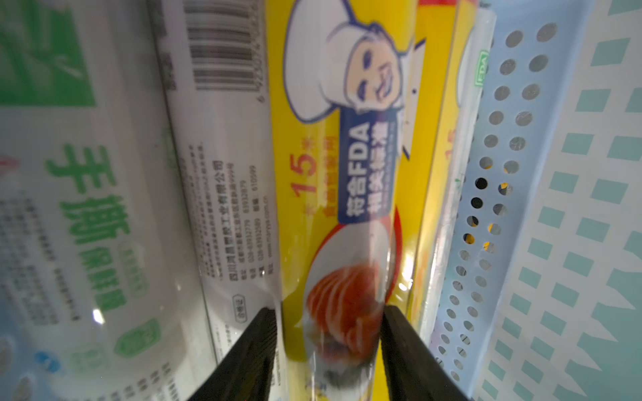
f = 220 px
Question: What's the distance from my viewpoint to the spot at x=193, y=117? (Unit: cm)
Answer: 7.0 cm.

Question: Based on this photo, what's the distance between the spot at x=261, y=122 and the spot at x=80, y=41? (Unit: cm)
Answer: 4.3 cm.

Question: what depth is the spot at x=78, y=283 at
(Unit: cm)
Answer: 6.0 cm.

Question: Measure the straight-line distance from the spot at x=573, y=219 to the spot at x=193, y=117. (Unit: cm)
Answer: 55.7 cm.

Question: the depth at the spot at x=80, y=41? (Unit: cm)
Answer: 5.1 cm.

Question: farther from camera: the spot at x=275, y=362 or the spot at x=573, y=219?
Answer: The spot at x=573, y=219.

